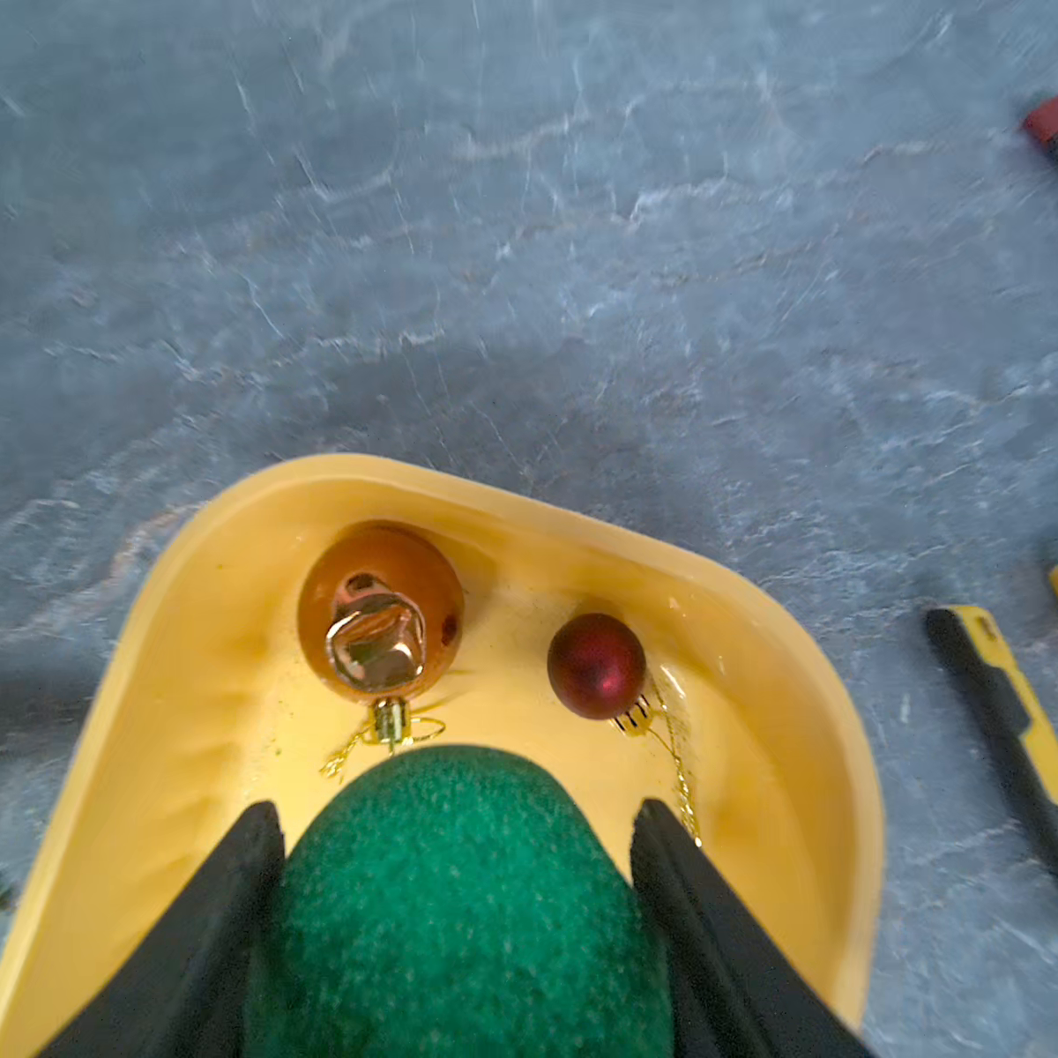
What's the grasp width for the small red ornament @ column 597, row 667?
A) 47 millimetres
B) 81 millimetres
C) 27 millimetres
C)
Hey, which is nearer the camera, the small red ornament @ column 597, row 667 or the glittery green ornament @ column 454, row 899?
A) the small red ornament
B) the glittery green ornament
B)
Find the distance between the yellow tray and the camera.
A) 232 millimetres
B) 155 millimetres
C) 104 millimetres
B)
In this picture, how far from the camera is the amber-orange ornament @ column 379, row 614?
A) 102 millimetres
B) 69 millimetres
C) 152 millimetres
C)
